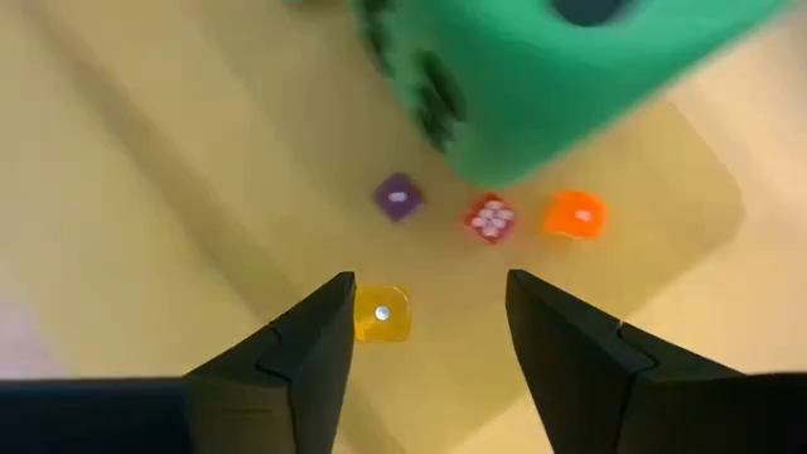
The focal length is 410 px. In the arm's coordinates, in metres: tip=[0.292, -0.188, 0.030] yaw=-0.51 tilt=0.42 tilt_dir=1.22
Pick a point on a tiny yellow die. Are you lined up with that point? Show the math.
Tiny yellow die: pixel (385, 298)
Where the gripper would land: (438, 283)
Offset right in the picture ≈ -0.019 m
Offset up in the picture ≈ -0.005 m
Picture right, in the arm's axes = (cos(yaw), sin(yaw)) = (cos(-0.51), sin(-0.51)) = (0.873, -0.488)
Picture up, in the arm's axes = (-sin(yaw), cos(yaw)) = (0.488, 0.873)
Move = offset right × picture right + offset up × picture up = -0.019 × (0.873, -0.488) + (-0.005) × (0.488, 0.873) = (-0.019, 0.005) m
Target = tip + move = (0.292, -0.188) + (-0.019, 0.005) = (0.273, -0.183) m
Length of the move = √((-0.019)² + 0.005²) = 0.01965 m
Lined up (within 0.02 m)? 0.01965 < 0.02, so yes
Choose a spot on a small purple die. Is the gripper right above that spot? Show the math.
Small purple die: pixel (399, 197)
Where the gripper would land: (438, 283)
Offset right in the picture ≈ -0.015 m
Offset up in the picture ≈ 0.031 m
Picture right, in the arm's axes = (cos(yaw), sin(yaw)) = (cos(-0.51), sin(-0.51)) = (0.873, -0.488)
Picture up, in the arm's axes = (-sin(yaw), cos(yaw)) = (0.488, 0.873)
Move = offset right × picture right + offset up × picture up = -0.015 × (0.873, -0.488) + 0.031 × (0.488, 0.873) = (0.002, 0.034) m
Target = tip + move = (0.292, -0.188) + (0.002, 0.034) = (0.294, -0.154) m
Length of the move = √(0.002² + 0.034²) = 0.034 m
Lined up (within 0.02 m)? 0.034 ≥ 0.02, so no
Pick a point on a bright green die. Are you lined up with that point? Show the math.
Bright green die: pixel (517, 73)
Where the gripper would land: (438, 283)
Offset right in the picture ≈ 0.012 m
Offset up in the picture ≈ 0.044 m
Picture right, in the arm's axes = (cos(yaw), sin(yaw)) = (cos(-0.51), sin(-0.51)) = (0.873, -0.488)
Picture up, in the arm's axes = (-sin(yaw), cos(yaw)) = (0.488, 0.873)
Move = offset right × picture right + offset up × picture up = 0.012 × (0.873, -0.488) + 0.044 × (0.488, 0.873) = (0.032, 0.033) m
Target = tip + move = (0.292, -0.188) + (0.032, 0.033) = (0.324, -0.155) m
Length of the move = √(0.032² + 0.033²) = 0.046 m
Lined up (within 0.02 m)? 0.046 ≥ 0.02, so no
